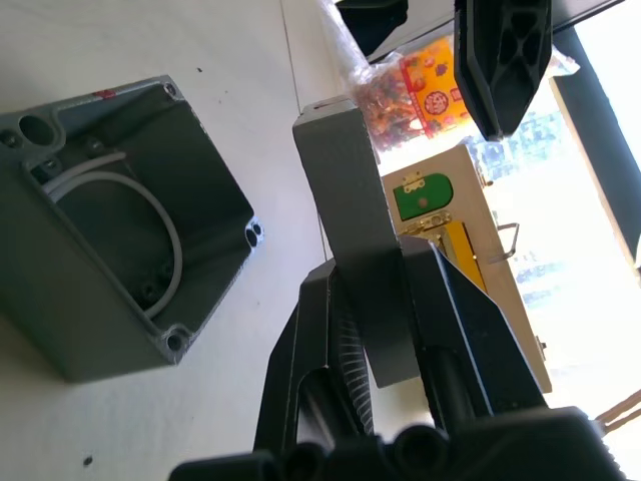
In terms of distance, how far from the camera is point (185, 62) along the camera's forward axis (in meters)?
0.221

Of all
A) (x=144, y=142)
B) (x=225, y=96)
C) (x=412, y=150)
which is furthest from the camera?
(x=412, y=150)

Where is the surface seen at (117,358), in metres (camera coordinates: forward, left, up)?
(0.109, 0.057, -0.034)

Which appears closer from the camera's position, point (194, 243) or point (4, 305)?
point (4, 305)

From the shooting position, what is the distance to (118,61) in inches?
6.95

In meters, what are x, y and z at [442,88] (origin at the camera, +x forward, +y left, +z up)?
(0.525, -0.163, 0.202)

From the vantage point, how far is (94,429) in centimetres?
11.7

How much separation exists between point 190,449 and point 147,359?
0.070m

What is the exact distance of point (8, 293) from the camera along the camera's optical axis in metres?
0.103

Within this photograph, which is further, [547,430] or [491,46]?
[491,46]

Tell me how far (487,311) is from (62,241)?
9.4 centimetres

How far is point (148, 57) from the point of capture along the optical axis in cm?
19.6

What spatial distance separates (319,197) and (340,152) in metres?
0.010

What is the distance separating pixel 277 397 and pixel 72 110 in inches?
3.81

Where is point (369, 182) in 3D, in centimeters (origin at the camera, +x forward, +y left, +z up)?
(8.2, -1.0, 1.2)

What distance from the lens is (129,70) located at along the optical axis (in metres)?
0.182

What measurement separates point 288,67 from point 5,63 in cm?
28.1

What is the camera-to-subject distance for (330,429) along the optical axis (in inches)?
2.55

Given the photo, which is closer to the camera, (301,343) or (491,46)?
(301,343)

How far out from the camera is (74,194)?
13.1cm

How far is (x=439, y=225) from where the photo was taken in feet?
1.406

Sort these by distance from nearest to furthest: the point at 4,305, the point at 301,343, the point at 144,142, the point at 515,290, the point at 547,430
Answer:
1. the point at 547,430
2. the point at 301,343
3. the point at 4,305
4. the point at 144,142
5. the point at 515,290

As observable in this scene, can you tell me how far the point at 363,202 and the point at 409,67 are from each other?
530 mm
